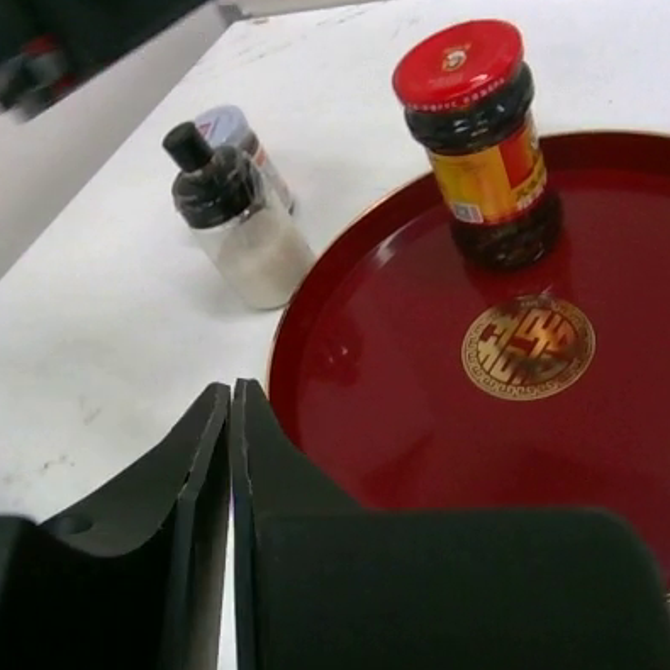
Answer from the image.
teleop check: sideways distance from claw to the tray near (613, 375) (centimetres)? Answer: right by 18.7 centimetres
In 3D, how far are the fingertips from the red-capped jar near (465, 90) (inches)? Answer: around 9.3 inches
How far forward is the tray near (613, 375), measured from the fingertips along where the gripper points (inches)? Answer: around 4.3 inches
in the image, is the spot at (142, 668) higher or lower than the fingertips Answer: lower
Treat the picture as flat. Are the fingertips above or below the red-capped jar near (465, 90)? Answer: below
